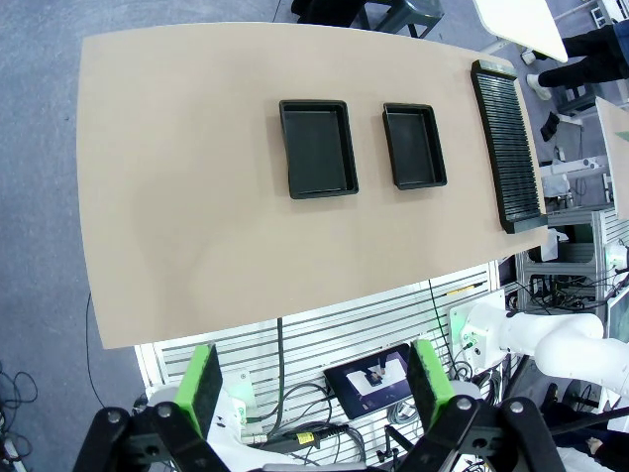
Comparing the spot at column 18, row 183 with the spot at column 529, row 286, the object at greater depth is the spot at column 529, row 286.
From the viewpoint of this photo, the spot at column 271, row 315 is 64.5cm away.
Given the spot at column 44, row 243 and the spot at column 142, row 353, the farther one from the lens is the spot at column 44, row 243.
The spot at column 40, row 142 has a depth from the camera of 114.9cm.
